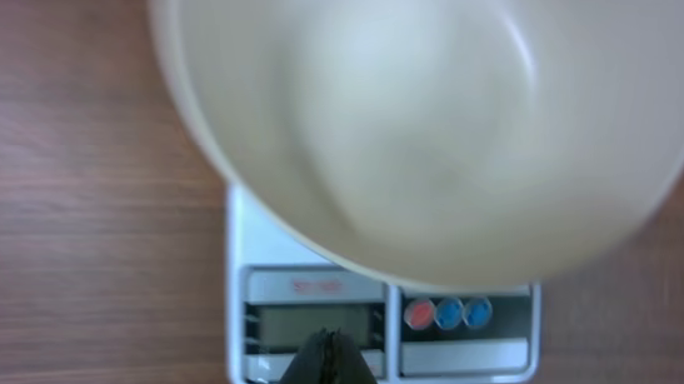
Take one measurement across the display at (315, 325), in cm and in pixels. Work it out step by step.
Actual size: about 5.0 cm
Opposite edges: (260, 327), (368, 325)
Size in pixels = sqrt((368 - 260)^2 + (327 - 325)^2) = 108 px
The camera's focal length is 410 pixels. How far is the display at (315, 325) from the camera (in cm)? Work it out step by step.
Distance from the camera = focal length * actual size / size in pixels = 410 * 5.0 / 108 = 19.0 cm
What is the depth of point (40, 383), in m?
0.194
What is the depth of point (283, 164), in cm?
16.4
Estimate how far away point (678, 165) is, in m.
0.123
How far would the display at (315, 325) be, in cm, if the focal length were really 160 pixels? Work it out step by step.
Distance from the camera = focal length * actual size / size in pixels = 160 * 5.0 / 108 = 7.4 cm
